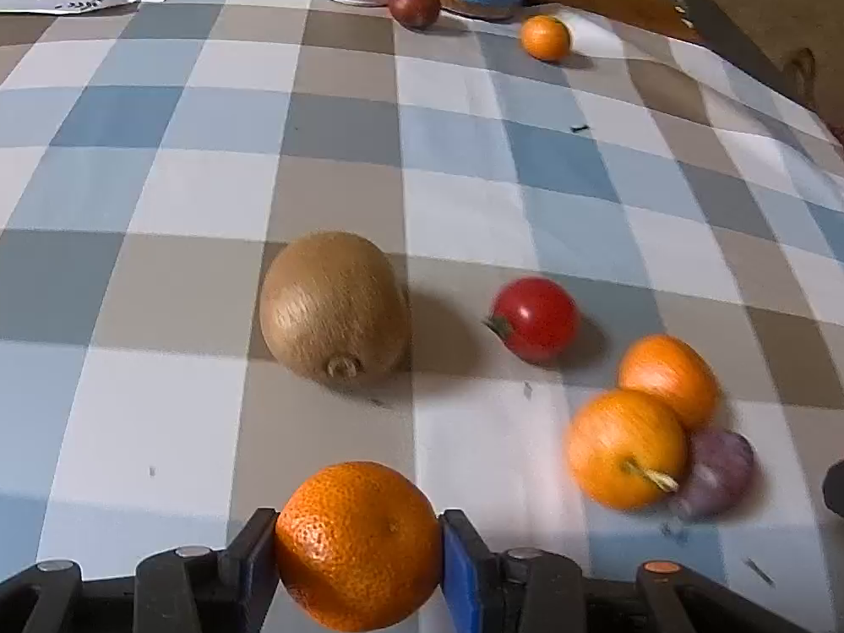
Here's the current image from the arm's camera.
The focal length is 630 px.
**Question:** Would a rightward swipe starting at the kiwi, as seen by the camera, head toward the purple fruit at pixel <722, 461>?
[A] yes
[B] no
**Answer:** A

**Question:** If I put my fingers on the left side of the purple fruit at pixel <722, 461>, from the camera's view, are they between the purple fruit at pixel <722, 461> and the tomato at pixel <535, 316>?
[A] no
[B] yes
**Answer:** B

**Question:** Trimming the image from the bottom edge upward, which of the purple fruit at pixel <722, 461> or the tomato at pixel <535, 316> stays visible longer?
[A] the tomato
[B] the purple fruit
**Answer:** A

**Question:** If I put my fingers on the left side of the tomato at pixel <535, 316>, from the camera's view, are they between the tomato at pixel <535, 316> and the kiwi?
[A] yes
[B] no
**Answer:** A

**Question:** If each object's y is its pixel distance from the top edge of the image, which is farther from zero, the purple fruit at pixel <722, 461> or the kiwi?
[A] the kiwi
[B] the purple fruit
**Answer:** B

